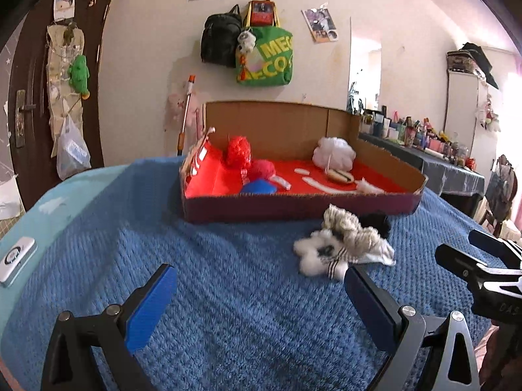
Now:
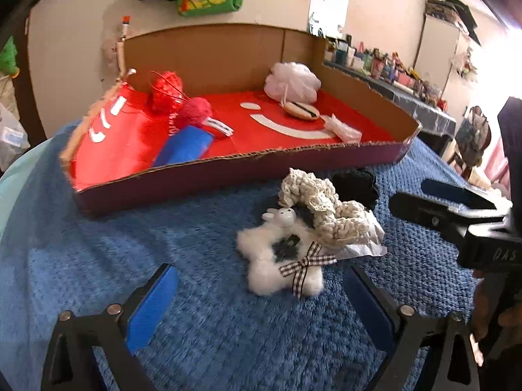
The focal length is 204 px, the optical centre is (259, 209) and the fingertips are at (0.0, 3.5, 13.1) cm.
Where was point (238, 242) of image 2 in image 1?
[294, 246]
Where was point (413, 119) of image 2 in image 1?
[420, 175]
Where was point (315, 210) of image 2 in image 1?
[343, 229]
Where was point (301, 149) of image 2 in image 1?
[337, 195]
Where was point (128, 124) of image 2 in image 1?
[212, 169]
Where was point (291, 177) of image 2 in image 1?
[330, 209]
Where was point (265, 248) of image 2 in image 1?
[311, 249]
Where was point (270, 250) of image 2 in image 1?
[314, 251]
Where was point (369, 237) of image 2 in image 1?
[382, 251]
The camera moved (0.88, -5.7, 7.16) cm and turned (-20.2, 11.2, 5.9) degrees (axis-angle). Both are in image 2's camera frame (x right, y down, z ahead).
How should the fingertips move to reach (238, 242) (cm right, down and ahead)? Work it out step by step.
In image 1: (294, 246)
Lens distortion: small
Corrected for the turn = (294, 246) rotated by (20.2, -11.2, -5.9) degrees = (253, 172)
Disparity in y = 172 - 242 = -70 px
Pixels from centre = 172 - 209 = -37 px
Depth = (focal length × move down - pixels from centre × move ahead) / disparity = (204 × (-5.7) - (-37) × 7.16) / (-70) = (-1162.8 - (-264.92)) / (-70) = -897.88 / (-70) = 12.8 cm
Right of the camera = (x - centre x) × depth / focal length = (238 - 259) × 12.8 / 204 = -1.3 cm
Down from the camera = (y - centre y) × depth / focal length = (242 - 209) × 12.8 / 204 = 2.1 cm
Offset = (right, down, depth) - fingertips = (-1.3, 2.1, 12.8) - (0.0, 3.5, 13.1) = (-1.3, -1.4, -0.3) cm
Would the fingertips close on that exact spot? maybe
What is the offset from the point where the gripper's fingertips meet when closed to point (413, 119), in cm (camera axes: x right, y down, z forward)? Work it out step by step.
In image 1: (420, 175)
Lens distortion: too large to triangulate
Depth by eye ≈ 18.0 cm
Right of the camera ≈ 19.1 cm
Down from the camera ≈ -11.1 cm
Offset = (right, down, depth) - fingertips = (19.1, -11.1, 18.0) - (0.0, 3.5, 13.1) = (19.1, -14.6, 4.9) cm
Would the fingertips close on that exact spot? no
